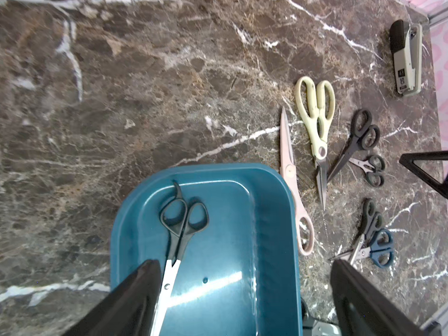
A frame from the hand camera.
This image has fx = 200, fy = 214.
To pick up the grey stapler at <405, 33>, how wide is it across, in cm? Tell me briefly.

For the grey stapler at <405, 33>, the width is 5.9 cm.

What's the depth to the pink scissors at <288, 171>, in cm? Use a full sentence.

In this image, the depth of the pink scissors at <288, 171> is roughly 28.5 cm.

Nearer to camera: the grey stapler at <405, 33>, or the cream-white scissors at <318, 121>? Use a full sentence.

Comparing the grey stapler at <405, 33> with the cream-white scissors at <318, 121>, the nearer to the camera is the cream-white scissors.

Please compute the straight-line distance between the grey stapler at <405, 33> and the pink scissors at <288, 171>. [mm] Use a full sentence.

distance from the grey stapler at <405, 33> to the pink scissors at <288, 171> is roughly 414 mm

